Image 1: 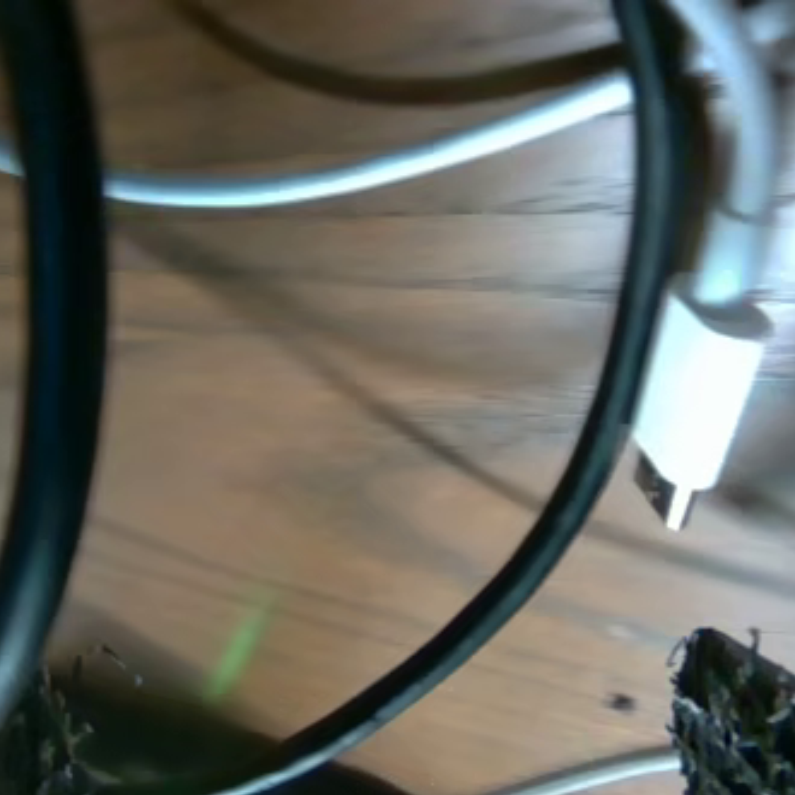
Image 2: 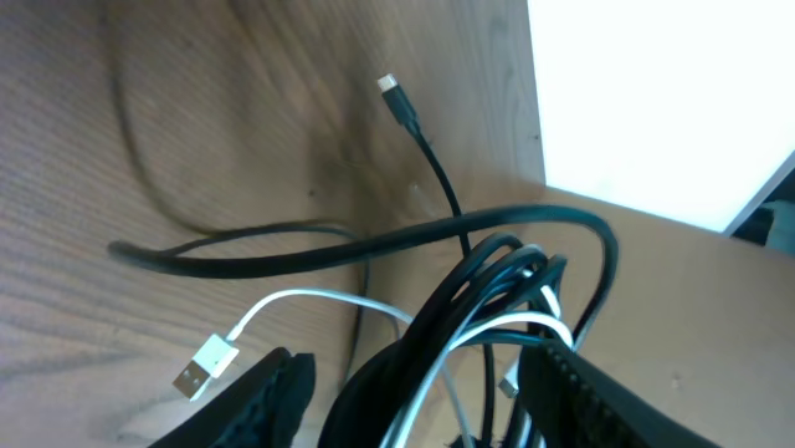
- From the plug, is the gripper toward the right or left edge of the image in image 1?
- left
